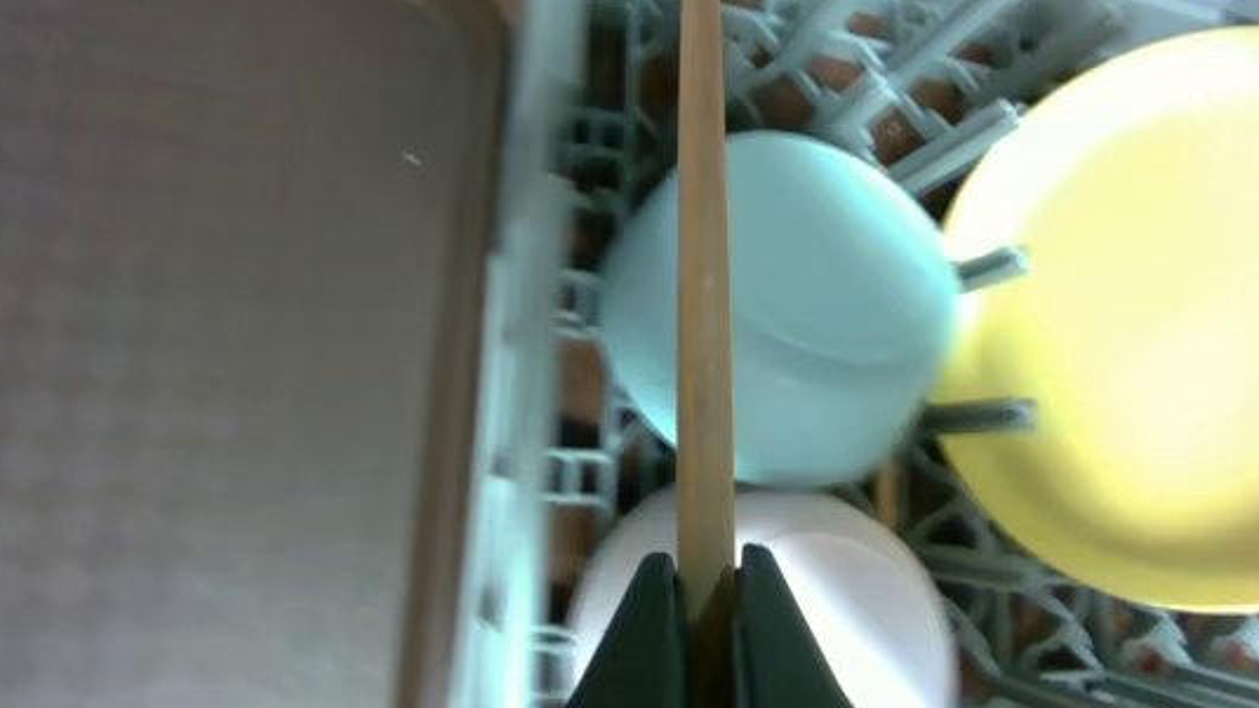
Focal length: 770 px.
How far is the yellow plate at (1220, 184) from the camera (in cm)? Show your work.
Actual size ~ 18.1 cm
Edges: (1194, 36), (1194, 608)
Size in the image = 608 - 36 = 572 px
Distance from the camera = focal length * actual size / size in the image = 770 * 18.1 / 572 = 24.4 cm
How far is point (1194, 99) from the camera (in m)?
0.255
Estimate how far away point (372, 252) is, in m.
0.283
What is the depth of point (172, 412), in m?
0.254
